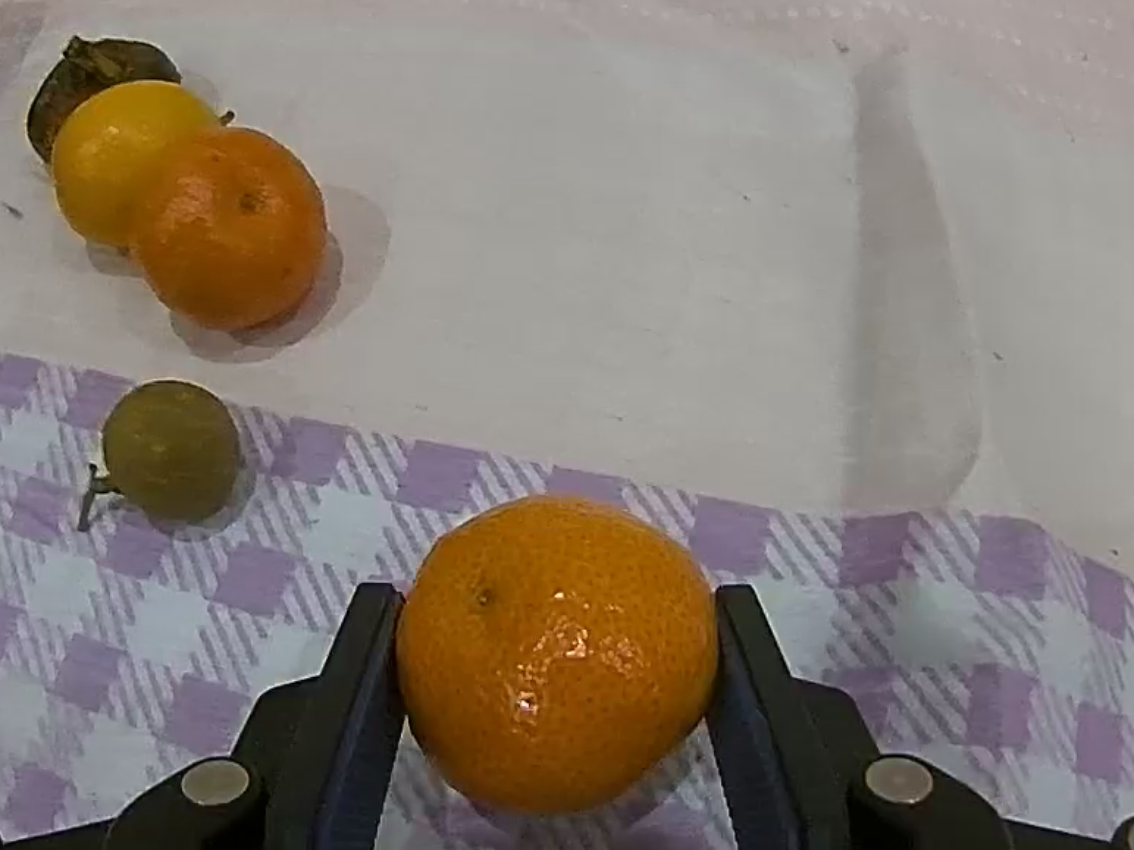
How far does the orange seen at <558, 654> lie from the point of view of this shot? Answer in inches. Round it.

Roughly 4 inches.

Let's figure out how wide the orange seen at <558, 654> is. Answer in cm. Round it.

Roughly 4 centimeters.

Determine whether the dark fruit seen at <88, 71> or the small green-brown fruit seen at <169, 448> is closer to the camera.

The small green-brown fruit.

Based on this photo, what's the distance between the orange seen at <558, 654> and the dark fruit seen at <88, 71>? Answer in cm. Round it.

Roughly 18 centimeters.

